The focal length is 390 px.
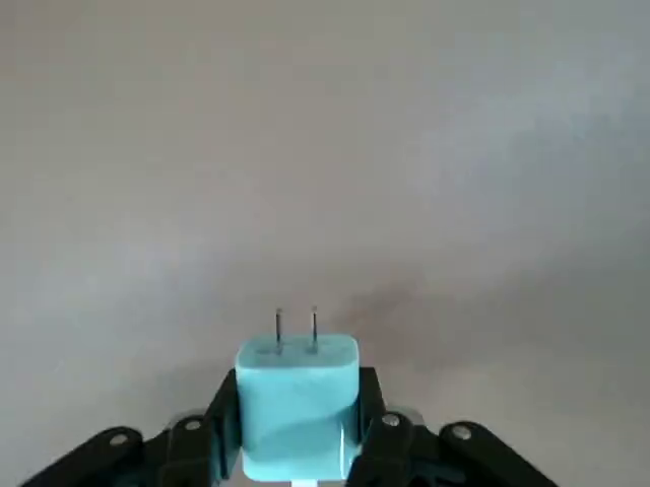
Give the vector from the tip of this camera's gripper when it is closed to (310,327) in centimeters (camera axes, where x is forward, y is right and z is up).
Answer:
(6.0, 0.0, 1.0)

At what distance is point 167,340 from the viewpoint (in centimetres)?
22.8

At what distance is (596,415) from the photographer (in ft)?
0.65

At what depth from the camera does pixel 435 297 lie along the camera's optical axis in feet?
0.67

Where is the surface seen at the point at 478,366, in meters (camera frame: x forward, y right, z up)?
(0.204, 0.079, -0.063)

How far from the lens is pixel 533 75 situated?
0.625 feet

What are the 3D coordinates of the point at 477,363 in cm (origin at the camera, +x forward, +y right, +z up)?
(20.4, 7.9, -6.2)

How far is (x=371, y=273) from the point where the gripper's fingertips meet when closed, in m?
0.07

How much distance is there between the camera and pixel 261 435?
12.6 centimetres

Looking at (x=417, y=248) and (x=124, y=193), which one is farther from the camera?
(x=124, y=193)

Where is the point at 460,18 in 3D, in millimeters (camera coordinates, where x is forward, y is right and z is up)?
(194, 67, 113)

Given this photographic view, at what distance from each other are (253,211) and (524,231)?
14.1cm

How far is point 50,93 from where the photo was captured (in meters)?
0.23

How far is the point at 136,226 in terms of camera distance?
226 mm

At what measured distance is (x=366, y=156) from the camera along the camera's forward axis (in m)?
0.20

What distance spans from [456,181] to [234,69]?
132 mm

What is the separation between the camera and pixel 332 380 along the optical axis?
123 mm

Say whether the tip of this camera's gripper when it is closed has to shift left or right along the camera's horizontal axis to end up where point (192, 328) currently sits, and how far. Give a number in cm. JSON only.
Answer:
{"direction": "left", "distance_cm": 6.8}

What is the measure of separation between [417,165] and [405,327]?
0.09 metres

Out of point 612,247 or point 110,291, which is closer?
point 612,247

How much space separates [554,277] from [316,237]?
12.2 cm

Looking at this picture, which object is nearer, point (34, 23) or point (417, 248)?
point (417, 248)

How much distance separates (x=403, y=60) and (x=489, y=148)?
0.06 metres

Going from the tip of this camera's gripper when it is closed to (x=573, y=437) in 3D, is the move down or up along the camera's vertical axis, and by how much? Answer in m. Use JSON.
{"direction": "down", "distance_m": 0.044}

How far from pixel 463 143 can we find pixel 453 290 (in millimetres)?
75
